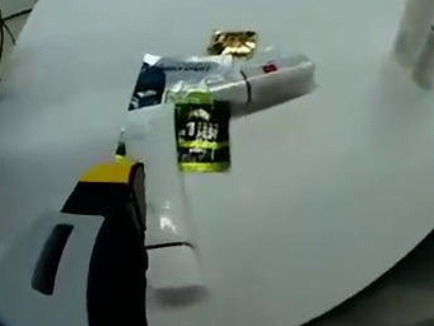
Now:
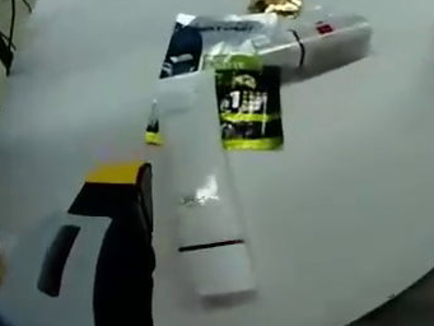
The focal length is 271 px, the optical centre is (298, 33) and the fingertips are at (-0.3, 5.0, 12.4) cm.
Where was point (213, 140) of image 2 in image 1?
[171, 163]
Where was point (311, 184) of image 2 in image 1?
[253, 201]
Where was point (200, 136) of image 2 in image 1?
[160, 158]
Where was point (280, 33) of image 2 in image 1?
[233, 72]
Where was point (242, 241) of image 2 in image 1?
[190, 244]
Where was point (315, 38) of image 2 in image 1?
[259, 77]
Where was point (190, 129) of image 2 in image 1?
[152, 153]
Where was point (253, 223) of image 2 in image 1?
[203, 232]
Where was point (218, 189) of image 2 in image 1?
[173, 201]
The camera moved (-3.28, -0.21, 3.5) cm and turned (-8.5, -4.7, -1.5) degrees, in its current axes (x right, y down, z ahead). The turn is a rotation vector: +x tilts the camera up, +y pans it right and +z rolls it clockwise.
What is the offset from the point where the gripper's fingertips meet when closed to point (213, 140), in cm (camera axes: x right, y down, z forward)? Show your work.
In image 1: (171, 163)
Lens distortion: too large to triangulate
Depth ≈ 18.7 cm
Right of the camera ≈ -6.5 cm
Down from the camera ≈ 8.1 cm
Offset = (right, down, depth) - fingertips = (-6.5, 8.1, 18.7) - (-0.3, 5.0, 12.4) = (-6.2, 3.1, 6.3) cm
Between the fingers? no
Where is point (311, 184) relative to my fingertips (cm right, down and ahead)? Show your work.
In image 1: (253, 201)
Lens distortion: too large to triangulate
Depth ≈ 18.0 cm
Right of the camera ≈ 0.9 cm
Down from the camera ≈ 11.3 cm
Offset = (right, down, depth) - fingertips = (0.9, 11.3, 18.0) - (-0.3, 5.0, 12.4) = (1.2, 6.3, 5.6) cm
Between the fingers? no
